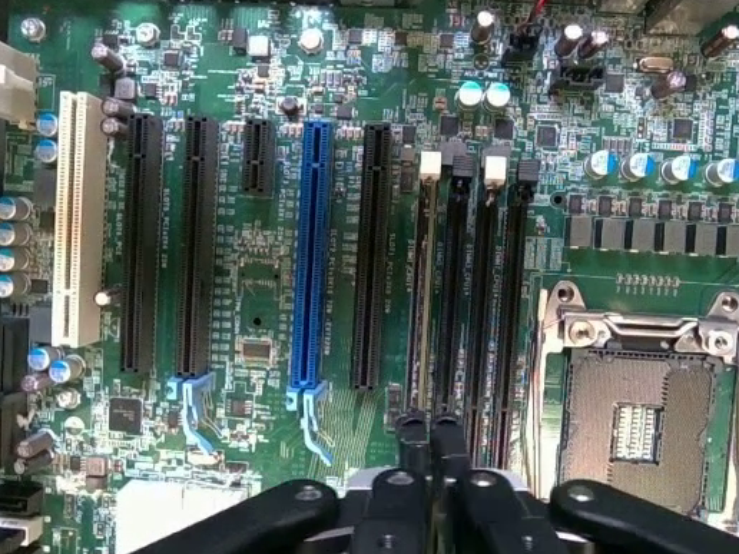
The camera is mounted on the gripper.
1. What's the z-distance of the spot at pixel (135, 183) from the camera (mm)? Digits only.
195
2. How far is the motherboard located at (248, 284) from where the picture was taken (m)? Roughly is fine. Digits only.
0.20
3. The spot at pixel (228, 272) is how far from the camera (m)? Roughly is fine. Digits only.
0.20
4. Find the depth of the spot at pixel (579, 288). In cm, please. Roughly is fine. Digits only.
19
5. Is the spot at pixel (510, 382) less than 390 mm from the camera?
Yes
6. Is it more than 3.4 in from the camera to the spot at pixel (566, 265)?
Yes
